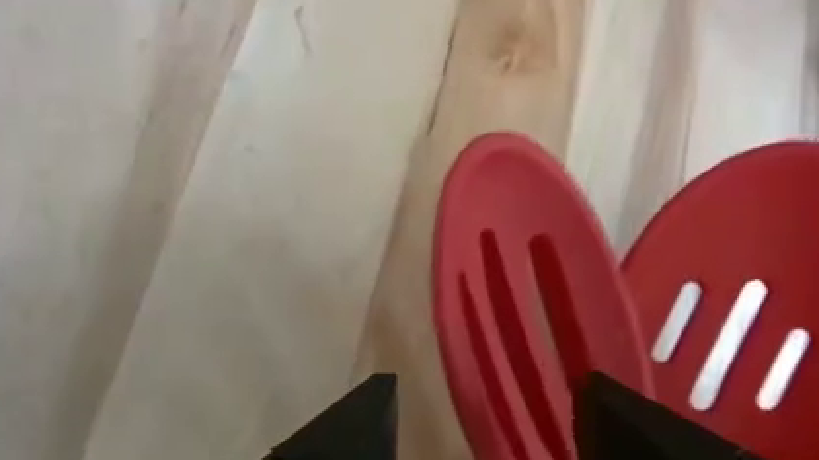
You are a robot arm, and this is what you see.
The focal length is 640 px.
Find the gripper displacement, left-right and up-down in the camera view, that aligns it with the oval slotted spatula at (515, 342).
Right 4mm, up 6mm.
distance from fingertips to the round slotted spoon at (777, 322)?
Around 84mm.
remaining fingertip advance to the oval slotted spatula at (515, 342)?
Around 14mm.
